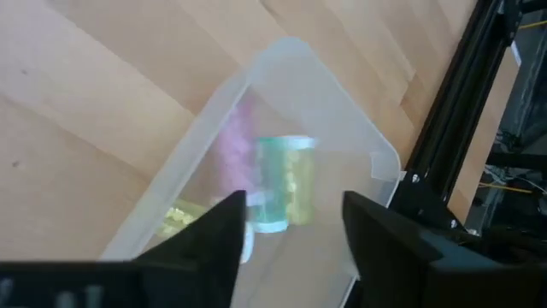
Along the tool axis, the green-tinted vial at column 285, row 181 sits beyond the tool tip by 9.4 centimeters.
